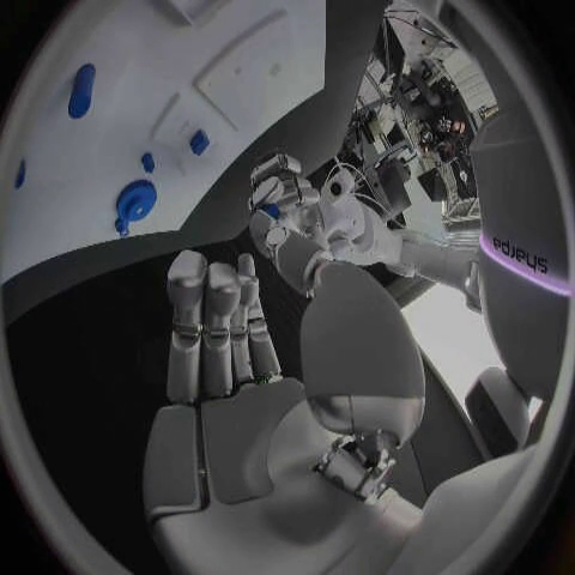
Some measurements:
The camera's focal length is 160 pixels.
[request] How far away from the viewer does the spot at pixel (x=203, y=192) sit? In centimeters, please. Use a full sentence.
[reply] The z-distance from the camera to the spot at pixel (x=203, y=192) is 28.5 cm.
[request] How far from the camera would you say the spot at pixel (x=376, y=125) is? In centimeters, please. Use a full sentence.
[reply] The estimated depth of the spot at pixel (x=376, y=125) from the camera is 95.3 cm.
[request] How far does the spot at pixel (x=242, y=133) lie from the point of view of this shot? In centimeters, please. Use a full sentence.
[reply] From the viewpoint of this photo, the spot at pixel (x=242, y=133) is 21.1 cm away.
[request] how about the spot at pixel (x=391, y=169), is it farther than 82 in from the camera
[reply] No
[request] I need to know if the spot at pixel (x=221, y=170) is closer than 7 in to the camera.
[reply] No
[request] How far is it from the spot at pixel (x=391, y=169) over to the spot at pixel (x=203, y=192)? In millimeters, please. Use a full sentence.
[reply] The estimated distance from the spot at pixel (x=203, y=192) to the spot at pixel (x=391, y=169) is 1522 mm.
